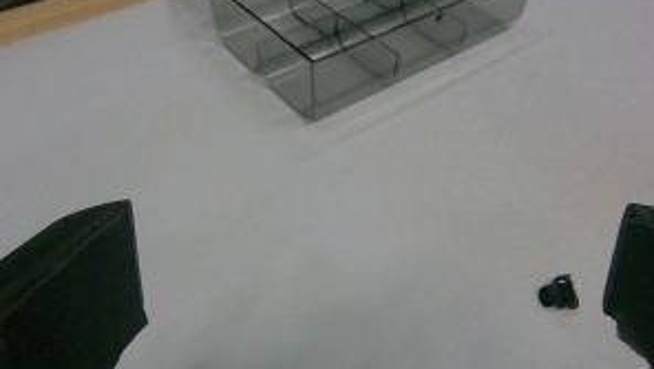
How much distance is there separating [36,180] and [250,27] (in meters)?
0.148

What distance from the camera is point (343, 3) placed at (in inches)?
14.49

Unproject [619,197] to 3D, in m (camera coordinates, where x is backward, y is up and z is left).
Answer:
(-0.246, -0.007, -0.151)

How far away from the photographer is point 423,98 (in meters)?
0.301

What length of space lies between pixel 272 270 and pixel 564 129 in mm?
190

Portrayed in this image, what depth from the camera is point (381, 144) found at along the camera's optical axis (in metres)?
0.274

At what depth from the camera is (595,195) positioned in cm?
24.7

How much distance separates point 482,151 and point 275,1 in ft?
0.621

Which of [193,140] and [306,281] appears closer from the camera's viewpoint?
[306,281]

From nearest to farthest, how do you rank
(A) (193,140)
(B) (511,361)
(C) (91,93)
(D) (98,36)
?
(B) (511,361), (A) (193,140), (C) (91,93), (D) (98,36)

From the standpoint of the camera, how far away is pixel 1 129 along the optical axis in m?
0.287

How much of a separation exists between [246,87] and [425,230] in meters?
0.152

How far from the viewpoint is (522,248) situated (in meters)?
0.226

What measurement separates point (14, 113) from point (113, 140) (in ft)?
0.242

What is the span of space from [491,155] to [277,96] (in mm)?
134

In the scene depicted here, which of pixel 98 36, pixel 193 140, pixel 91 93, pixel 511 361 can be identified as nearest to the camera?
pixel 511 361

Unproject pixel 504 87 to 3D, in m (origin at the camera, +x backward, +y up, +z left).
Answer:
(-0.309, 0.062, -0.114)

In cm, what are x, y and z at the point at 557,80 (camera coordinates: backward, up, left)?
(-31.3, 6.7, -15.0)

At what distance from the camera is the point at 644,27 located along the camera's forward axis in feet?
1.163

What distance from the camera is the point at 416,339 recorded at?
197mm

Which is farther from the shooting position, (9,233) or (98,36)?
(98,36)

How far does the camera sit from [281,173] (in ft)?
0.852
